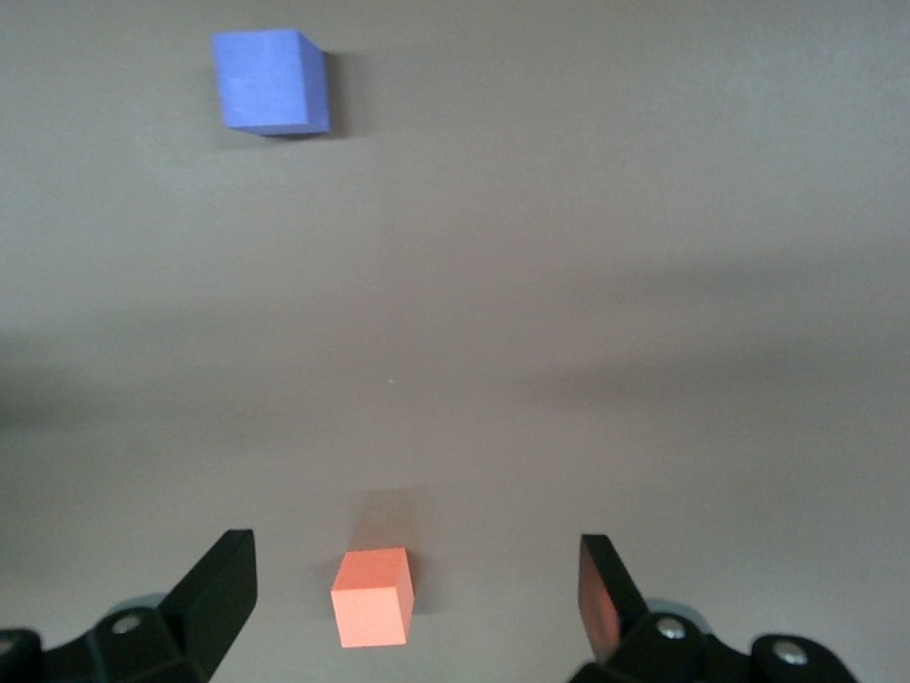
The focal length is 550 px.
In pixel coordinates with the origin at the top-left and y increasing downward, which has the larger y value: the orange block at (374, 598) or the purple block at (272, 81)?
The orange block
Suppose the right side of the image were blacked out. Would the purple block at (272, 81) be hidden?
No
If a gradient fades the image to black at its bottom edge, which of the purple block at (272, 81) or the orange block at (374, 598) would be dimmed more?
The orange block
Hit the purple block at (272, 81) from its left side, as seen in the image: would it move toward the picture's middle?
Yes
